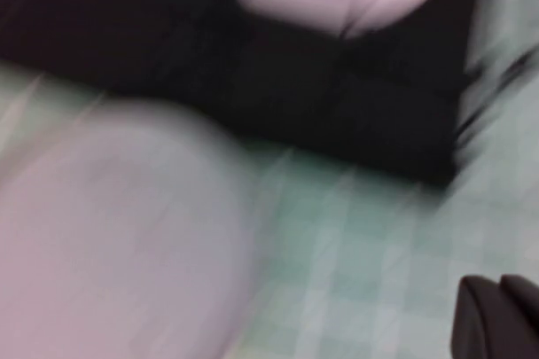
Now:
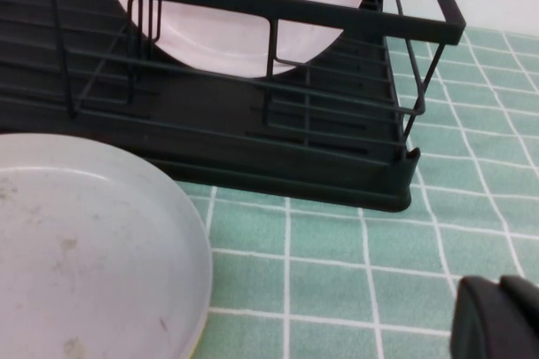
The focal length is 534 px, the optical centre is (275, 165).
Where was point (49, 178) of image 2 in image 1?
[154, 160]
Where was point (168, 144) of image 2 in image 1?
[253, 125]
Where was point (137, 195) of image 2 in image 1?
[224, 183]
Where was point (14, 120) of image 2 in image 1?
[124, 91]
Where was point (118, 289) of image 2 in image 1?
[205, 268]
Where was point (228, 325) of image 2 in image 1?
[288, 306]
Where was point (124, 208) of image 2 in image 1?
[213, 194]
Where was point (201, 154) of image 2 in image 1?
[281, 139]
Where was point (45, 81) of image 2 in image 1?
[149, 47]
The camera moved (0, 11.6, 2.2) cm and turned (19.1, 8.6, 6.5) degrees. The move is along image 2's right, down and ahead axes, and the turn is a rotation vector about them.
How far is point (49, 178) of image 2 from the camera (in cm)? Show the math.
Same point in image 1: (154, 160)
Lens distortion: small
Corrected for the turn = (154, 160) rotated by (-19.1, -8.6, -6.5) degrees = (66, 369)
Disparity in y = 369 − 178 = 191 px
Pixels from centre = 369 − 165 = 204 px
Depth = (focal length × move down − pixels from centre × move ahead) ÷ disparity = (534 × 11.6 − 204 × 2.2) ÷ 191 = (6194.4 − 448.8) ÷ 191 = 5745.6 ÷ 191 = 30.1 cm
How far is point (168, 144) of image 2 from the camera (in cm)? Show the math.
Same point in image 1: (253, 125)
Lens distortion: small
Corrected for the turn = (253, 125) rotated by (-19.1, -8.6, -6.5) degrees = (175, 315)
Disparity in y = 315 − 144 = 171 px
Pixels from centre = 315 − 165 = 150 px
Depth = (focal length × move down − pixels from centre × move ahead) ÷ disparity = (534 × 11.6 − 150 × 2.2) ÷ 171 = (6194.4 − 330) ÷ 171 = 5864.4 ÷ 171 = 34.3 cm
